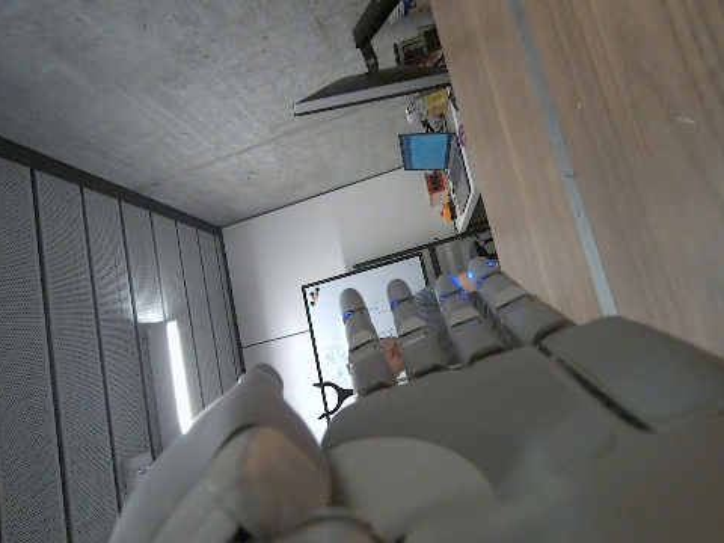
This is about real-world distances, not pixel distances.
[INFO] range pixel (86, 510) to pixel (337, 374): 1.209 meters
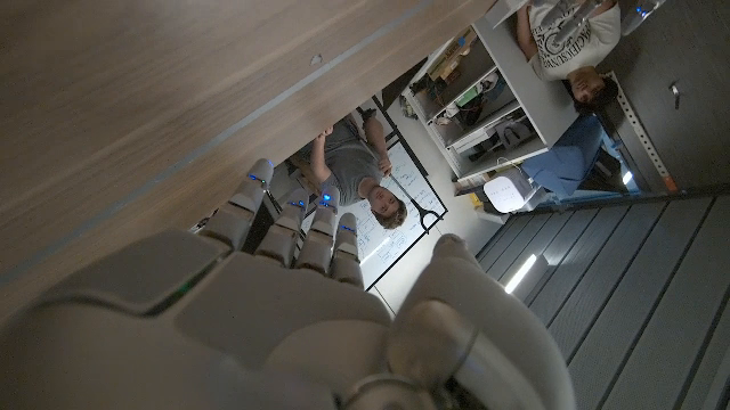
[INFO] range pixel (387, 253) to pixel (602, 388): 1.382 meters
